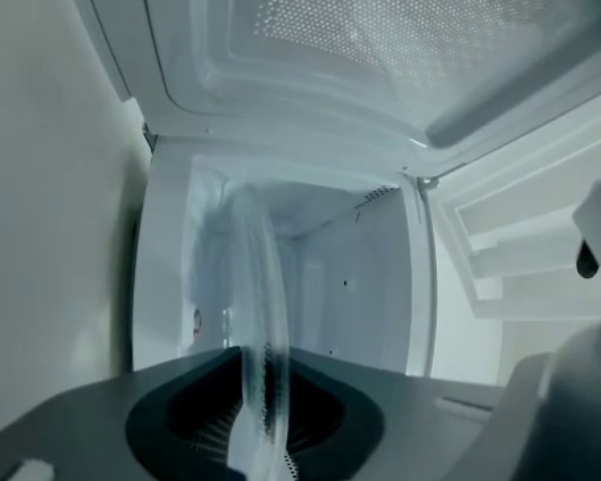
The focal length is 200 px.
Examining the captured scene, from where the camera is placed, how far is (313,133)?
12.3 centimetres

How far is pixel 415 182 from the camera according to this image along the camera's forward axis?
0.19m

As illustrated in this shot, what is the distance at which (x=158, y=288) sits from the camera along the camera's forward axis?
3.70 inches

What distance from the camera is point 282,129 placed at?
11.8 cm

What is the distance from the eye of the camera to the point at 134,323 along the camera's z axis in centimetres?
8.4

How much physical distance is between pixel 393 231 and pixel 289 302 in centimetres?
25.4

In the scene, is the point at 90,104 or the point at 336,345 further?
the point at 336,345

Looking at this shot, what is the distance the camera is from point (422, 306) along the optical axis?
163mm

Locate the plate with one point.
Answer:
(260, 314)

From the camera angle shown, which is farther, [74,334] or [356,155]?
[356,155]

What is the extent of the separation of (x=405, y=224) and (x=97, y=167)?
0.23 m

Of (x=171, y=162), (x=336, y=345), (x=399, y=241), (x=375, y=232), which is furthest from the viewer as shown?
(x=336, y=345)

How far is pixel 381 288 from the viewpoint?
0.20m

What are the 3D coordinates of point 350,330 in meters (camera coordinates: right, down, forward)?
(0.069, 0.118, 0.255)

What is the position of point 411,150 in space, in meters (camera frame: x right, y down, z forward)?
(0.083, -0.065, 0.139)

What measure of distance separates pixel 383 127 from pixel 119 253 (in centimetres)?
19.0

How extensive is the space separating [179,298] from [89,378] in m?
0.07

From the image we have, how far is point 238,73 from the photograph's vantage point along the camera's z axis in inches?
3.14
